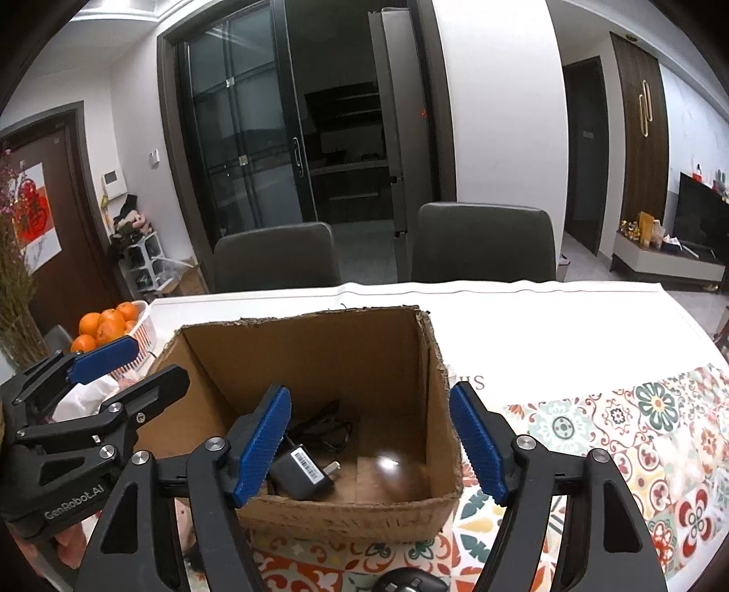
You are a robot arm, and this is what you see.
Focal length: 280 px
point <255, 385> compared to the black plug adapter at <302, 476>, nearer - the black plug adapter at <302, 476>
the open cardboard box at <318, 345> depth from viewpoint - 23.4 centimetres
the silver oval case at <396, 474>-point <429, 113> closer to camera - the silver oval case at <396, 474>
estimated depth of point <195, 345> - 24.2 centimetres
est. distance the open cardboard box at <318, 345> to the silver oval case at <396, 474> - 14.4 centimetres
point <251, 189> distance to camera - 139.4 centimetres
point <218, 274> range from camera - 69.0 centimetres
